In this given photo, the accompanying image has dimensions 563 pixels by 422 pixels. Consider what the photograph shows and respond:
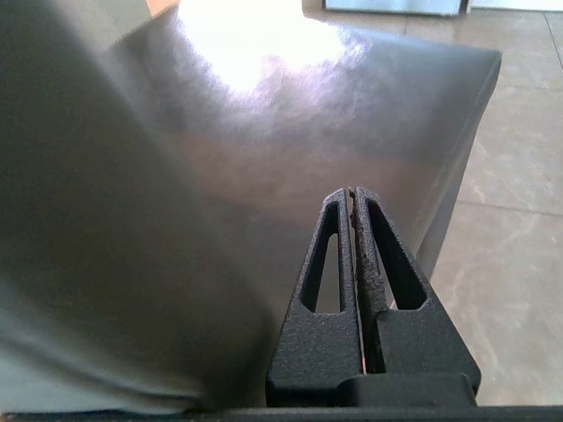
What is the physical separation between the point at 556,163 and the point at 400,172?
103.6 cm

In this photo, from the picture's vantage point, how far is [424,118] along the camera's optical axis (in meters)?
0.23

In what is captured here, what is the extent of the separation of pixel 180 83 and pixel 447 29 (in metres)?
1.70

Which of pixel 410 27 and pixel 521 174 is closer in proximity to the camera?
pixel 521 174

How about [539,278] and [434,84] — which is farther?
[539,278]

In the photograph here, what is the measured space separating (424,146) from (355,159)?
0.146ft

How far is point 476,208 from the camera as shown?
0.91 metres

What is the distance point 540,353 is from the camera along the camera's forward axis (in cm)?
66.2

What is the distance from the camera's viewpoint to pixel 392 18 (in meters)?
1.75

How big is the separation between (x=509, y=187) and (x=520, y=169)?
0.286 ft

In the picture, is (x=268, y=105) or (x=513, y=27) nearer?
(x=268, y=105)

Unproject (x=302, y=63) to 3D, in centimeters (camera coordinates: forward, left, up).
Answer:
(28.6, -1.7, 11.2)

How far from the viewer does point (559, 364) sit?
2.109 feet

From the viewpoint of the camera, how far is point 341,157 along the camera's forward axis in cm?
22.0

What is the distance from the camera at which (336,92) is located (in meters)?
0.26

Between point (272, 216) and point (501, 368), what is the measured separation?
0.68 m

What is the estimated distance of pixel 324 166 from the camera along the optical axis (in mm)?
218

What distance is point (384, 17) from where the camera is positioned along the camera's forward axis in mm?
1761

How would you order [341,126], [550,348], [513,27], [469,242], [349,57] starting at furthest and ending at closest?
1. [513,27]
2. [469,242]
3. [550,348]
4. [349,57]
5. [341,126]

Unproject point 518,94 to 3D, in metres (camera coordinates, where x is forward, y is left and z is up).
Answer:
(1.201, -0.811, 0.400)

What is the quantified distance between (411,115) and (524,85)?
1.32m

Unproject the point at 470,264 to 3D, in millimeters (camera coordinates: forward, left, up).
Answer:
(812, -432, -123)

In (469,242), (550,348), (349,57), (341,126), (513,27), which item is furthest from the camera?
(513,27)
